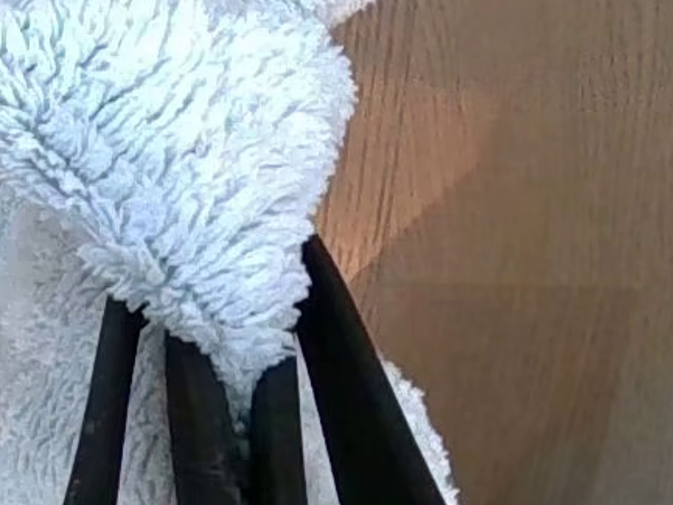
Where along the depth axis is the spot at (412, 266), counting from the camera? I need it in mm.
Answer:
504 millimetres
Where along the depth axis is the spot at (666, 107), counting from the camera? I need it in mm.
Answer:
494 millimetres
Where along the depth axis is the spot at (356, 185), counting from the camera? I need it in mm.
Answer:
485 millimetres
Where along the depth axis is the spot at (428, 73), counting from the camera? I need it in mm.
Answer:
469 millimetres
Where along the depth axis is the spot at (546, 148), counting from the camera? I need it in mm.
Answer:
492 millimetres
